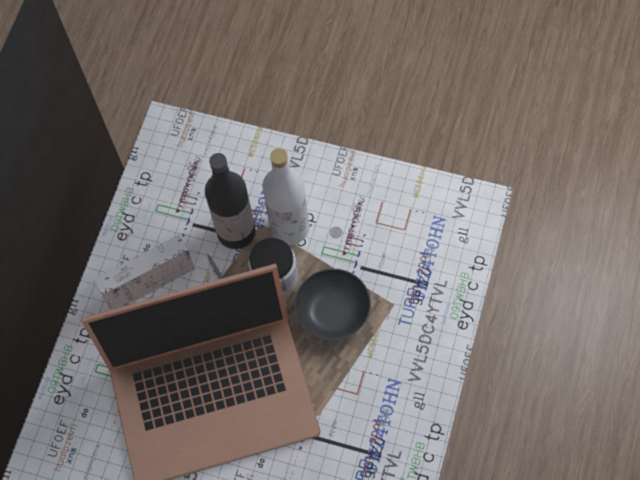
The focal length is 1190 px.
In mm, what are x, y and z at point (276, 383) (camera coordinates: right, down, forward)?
(-79, 261, 2160)

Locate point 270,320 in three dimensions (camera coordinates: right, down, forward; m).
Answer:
(-0.091, 0.149, 2.189)

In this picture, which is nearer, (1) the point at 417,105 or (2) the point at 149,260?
(2) the point at 149,260

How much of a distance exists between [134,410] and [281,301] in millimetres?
333

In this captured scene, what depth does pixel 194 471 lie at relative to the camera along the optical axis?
6.904ft

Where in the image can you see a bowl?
(332, 304)

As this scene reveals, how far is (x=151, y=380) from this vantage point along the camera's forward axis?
217.1cm

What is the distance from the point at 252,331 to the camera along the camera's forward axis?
7.223 ft

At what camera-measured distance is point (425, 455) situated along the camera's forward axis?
2.110 m

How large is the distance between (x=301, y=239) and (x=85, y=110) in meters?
0.567

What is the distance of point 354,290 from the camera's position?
2.223 metres

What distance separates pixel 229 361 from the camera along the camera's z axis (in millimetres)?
2179

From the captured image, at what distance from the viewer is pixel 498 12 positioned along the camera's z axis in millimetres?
3207

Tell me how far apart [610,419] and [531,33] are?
106.3 centimetres

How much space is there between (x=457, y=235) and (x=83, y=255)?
902 mm

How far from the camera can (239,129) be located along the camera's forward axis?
2.384m

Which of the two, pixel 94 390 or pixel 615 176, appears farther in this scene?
pixel 615 176

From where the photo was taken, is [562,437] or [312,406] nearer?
[312,406]

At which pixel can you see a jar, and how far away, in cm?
(278, 256), 216.0 cm
